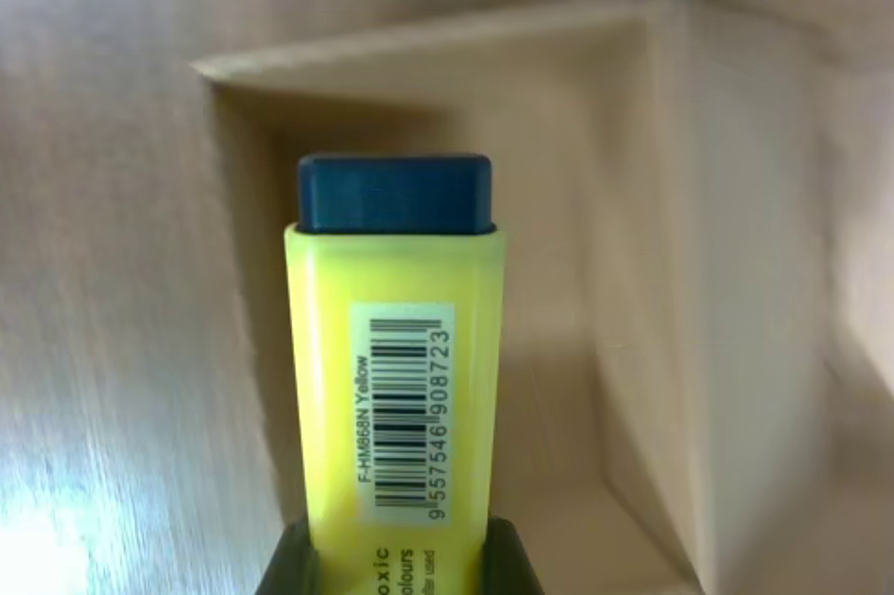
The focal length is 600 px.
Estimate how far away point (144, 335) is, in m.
0.289
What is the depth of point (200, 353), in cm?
29.0
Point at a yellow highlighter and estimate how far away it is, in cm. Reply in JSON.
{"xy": [396, 241], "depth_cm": 6.5}
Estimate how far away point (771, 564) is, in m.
0.307
